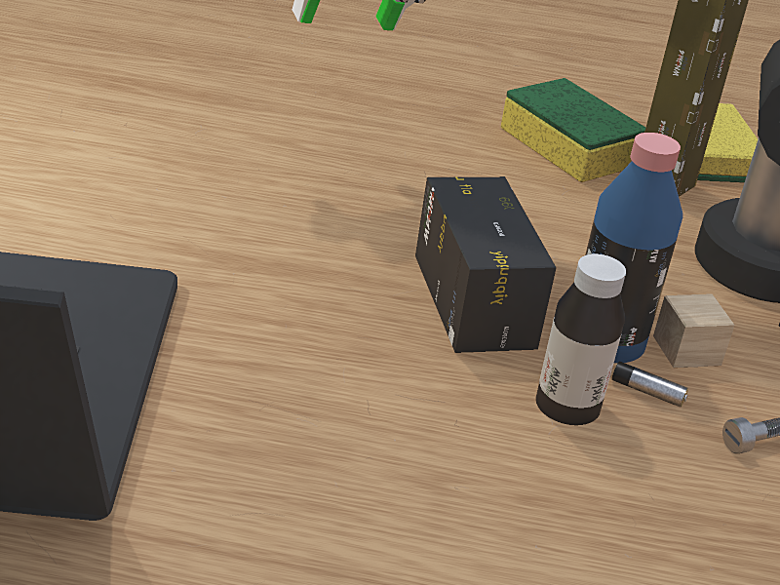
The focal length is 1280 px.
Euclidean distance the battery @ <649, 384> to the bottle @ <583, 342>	9.0 cm.
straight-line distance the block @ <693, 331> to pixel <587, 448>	13.0 cm.
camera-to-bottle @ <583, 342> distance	80.2 cm.
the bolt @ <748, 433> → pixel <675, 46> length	36.7 cm.
